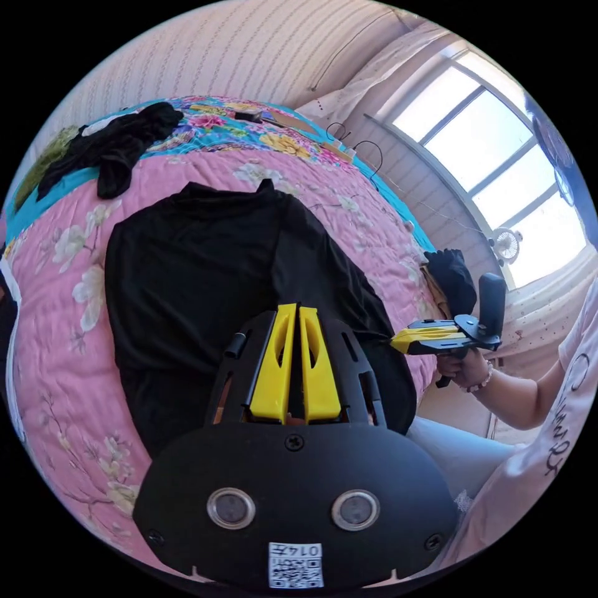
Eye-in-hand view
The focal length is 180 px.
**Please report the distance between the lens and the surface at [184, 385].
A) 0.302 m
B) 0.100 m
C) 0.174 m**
C

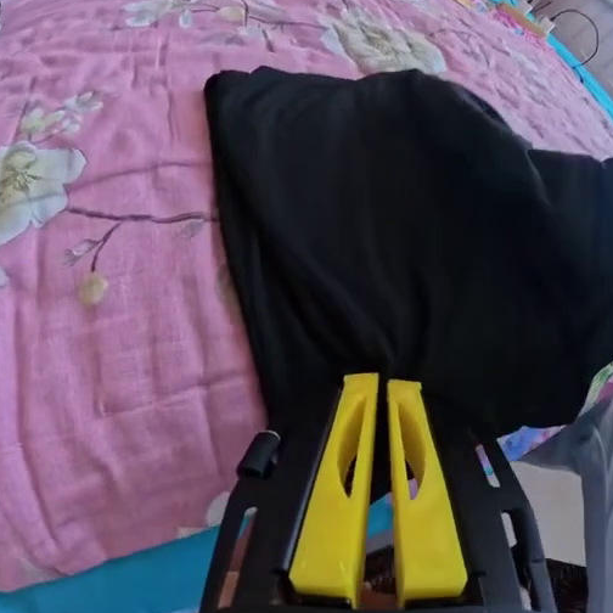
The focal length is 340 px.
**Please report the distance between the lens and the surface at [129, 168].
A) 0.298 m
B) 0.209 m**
B

